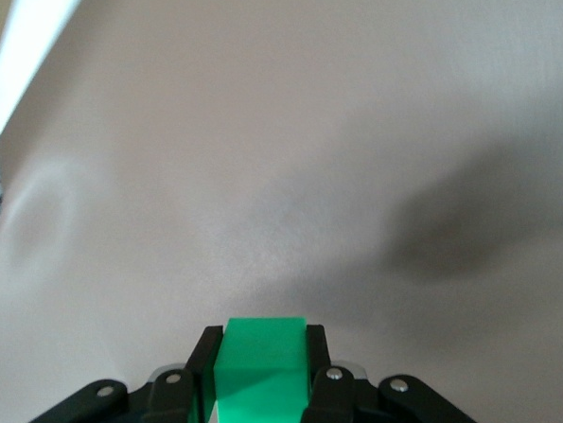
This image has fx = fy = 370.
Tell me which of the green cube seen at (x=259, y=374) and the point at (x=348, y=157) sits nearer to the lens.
green cube seen at (x=259, y=374)
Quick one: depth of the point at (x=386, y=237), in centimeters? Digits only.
21.9
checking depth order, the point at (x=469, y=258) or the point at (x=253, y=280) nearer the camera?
point at (x=469, y=258)
